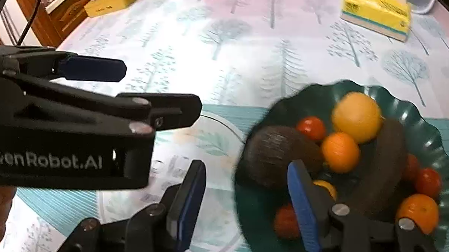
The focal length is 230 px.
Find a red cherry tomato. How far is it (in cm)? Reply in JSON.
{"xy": [311, 126], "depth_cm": 23.1}
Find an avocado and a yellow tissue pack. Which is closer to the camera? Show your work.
Avocado: at (274, 146), depth ~ 18.8 cm
Yellow tissue pack: at (368, 7), depth ~ 34.6 cm
Comparison: 18.8 < 34.6
Closer to the camera: avocado
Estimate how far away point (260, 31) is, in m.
0.39
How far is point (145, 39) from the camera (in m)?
0.43
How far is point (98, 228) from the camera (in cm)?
6.4
